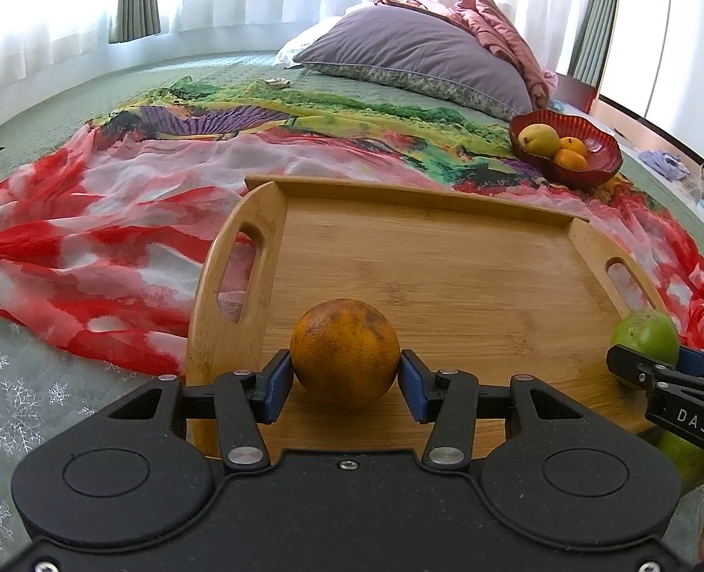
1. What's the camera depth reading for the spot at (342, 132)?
~429 millimeters
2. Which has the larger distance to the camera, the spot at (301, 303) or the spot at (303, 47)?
the spot at (303, 47)
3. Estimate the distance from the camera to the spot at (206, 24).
~1120 millimeters
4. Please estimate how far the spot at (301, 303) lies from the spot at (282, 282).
~23 millimeters
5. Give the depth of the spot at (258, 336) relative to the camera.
~188 millimeters
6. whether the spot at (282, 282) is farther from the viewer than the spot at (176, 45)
nope
